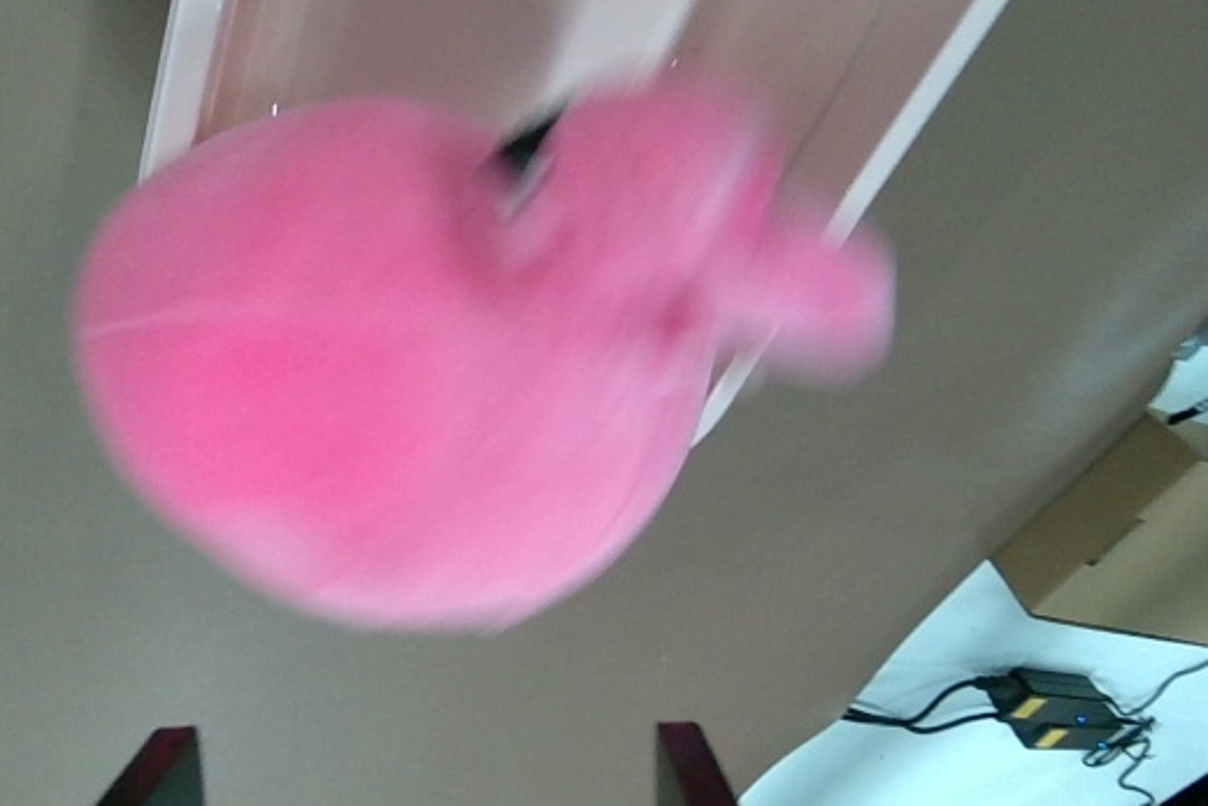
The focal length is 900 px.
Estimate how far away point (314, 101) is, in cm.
38.6
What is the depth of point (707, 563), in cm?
64.9
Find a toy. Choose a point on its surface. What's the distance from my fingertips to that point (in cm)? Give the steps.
Where the fingertips would meet: at (429, 751), depth ~ 16.4 cm
Toy: at (414, 365), depth ~ 20.6 cm
Ahead = object depth - fingertip depth = 20.6 - 16.4 = 4.2 cm
Right of the fingertips ~ -0.6 cm
Down from the fingertips ~ -7.3 cm
Straight-line distance = sqrt(ahead**2 + right**2 + down**2) = sqrt(4.2**2 + (-0.6)**2 + (-7.3)**2) = 8.4 cm
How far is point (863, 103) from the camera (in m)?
0.311
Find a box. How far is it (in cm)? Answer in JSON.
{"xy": [205, 3], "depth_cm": 25.1}
